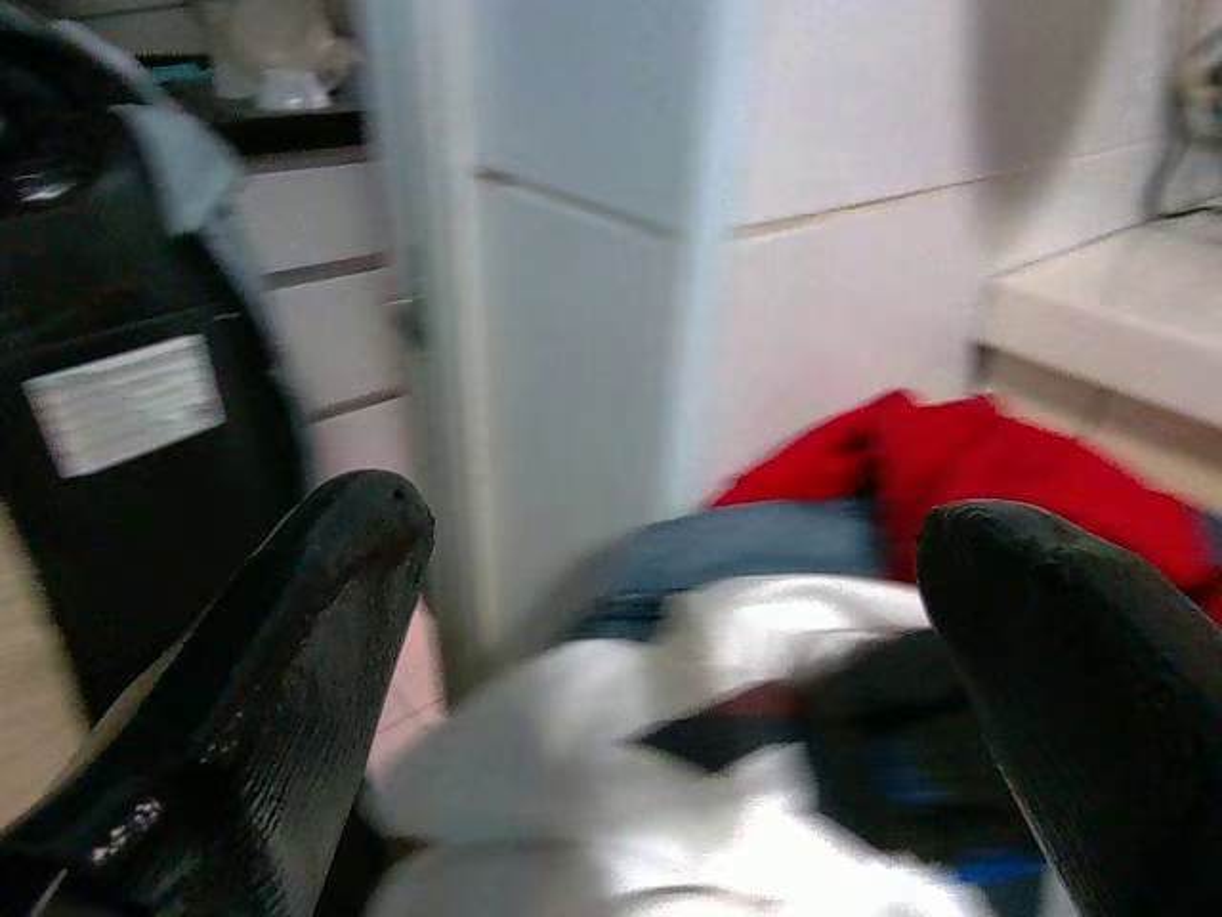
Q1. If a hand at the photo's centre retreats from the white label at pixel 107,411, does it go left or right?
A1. Right

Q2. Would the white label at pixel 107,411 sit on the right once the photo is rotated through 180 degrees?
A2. Yes

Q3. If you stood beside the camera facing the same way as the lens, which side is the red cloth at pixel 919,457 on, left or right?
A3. Right

